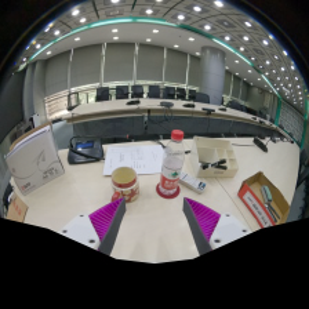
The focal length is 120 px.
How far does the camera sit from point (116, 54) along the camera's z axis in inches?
125.44

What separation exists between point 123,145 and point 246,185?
637 millimetres

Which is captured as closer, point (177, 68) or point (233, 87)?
point (177, 68)

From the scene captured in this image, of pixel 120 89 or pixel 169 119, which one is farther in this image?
pixel 120 89

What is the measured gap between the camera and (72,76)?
2927 mm

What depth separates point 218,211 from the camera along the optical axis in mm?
347

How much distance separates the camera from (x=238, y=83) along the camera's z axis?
5.33m

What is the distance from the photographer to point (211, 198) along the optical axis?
1.313 feet

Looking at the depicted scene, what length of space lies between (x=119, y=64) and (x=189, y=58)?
3.29 metres

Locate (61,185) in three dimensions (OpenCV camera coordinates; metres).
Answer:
(-0.398, 0.134, 0.378)

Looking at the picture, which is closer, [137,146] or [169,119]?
[137,146]

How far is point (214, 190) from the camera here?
42.9cm

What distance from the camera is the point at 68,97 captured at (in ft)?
10.47

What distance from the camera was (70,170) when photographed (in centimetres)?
46.4

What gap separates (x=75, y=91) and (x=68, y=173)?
4.63 metres

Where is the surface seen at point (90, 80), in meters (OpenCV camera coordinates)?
(-2.444, -2.753, 3.399)

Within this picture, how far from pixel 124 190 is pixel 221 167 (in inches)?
14.64
